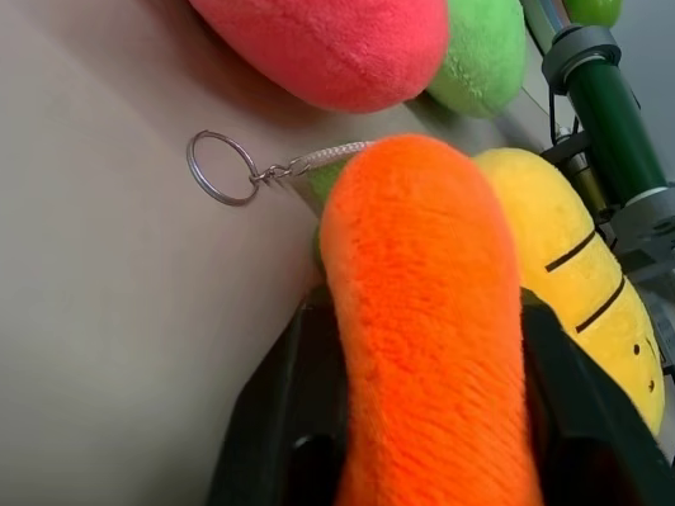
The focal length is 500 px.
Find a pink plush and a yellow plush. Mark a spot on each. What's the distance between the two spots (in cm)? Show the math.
Pink plush: pixel (348, 29), depth ≈ 10.8 cm
Yellow plush: pixel (567, 265), depth ≈ 14.5 cm
Difference in the image plane ≈ 8.1 cm
Depth difference = 14.5 − 10.8 = 3.7 cm
Distance = √(difference in the image plane² + depth difference²) = √(8.1² + 3.7²) = 8.9 cm
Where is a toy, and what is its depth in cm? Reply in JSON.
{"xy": [481, 75], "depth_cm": 20.2}
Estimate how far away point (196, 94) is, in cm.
11.6
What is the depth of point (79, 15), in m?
0.101
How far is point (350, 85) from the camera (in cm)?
12.0
